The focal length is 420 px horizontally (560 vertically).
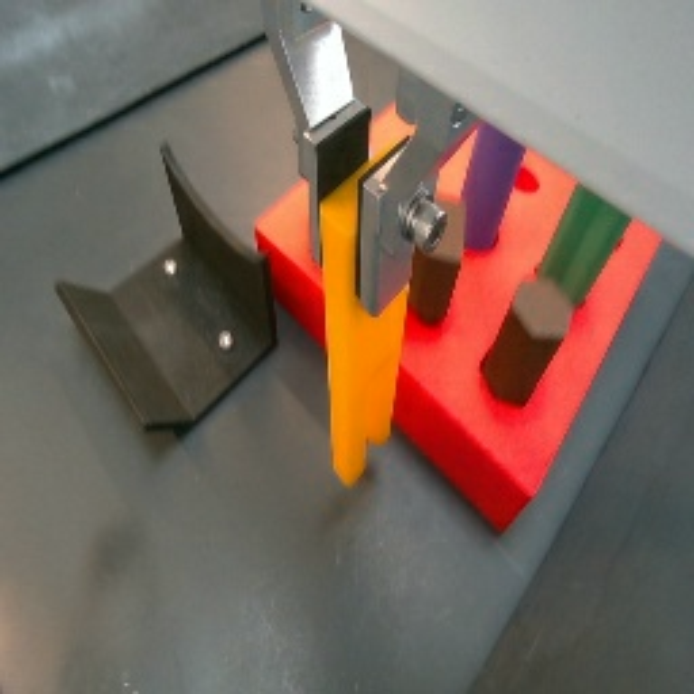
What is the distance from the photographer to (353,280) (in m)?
0.155

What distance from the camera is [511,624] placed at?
237 mm

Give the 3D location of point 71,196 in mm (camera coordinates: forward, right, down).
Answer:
(392, -250, -106)

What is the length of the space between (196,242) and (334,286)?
0.222 m

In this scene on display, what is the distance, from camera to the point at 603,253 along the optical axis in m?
0.249

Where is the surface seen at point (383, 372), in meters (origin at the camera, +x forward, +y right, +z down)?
(0.207, 0.022, 0.009)

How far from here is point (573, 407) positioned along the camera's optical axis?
0.254m

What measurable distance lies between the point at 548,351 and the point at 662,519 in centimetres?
9.9

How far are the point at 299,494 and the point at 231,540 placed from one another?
47 mm

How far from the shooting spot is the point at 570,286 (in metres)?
0.270

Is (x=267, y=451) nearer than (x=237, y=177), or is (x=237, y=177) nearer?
(x=267, y=451)

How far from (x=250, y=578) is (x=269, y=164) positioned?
0.296 m

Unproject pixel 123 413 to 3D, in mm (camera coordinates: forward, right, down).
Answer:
(298, -153, 35)

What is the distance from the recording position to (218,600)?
0.247 metres

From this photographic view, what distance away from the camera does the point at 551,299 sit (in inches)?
8.84

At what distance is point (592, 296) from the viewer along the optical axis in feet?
0.964

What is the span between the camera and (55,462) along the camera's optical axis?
28.0 centimetres

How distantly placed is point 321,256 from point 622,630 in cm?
19.9

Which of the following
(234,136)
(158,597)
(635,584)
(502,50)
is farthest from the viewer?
(234,136)

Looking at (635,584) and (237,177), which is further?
(237,177)

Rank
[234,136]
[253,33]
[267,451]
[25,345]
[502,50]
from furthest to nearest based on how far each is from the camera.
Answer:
[253,33] → [234,136] → [25,345] → [267,451] → [502,50]

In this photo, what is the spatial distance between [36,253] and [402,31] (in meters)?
0.390

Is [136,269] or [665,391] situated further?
[136,269]
